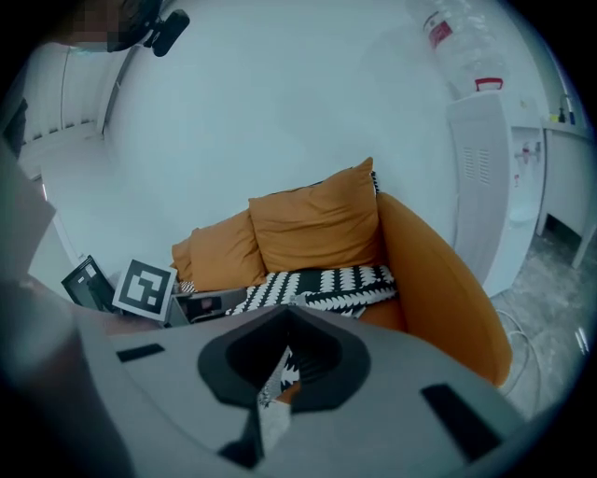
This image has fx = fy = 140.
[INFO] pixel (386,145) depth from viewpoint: 45.1 cm
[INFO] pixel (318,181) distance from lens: 60.1 cm
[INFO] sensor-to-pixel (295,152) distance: 56.7 cm
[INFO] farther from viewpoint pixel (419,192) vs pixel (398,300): pixel (419,192)
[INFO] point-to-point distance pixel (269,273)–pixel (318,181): 47.1 cm
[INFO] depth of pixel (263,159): 61.2 cm
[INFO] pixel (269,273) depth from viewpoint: 63.3 cm
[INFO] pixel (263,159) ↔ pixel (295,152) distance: 15.5 cm
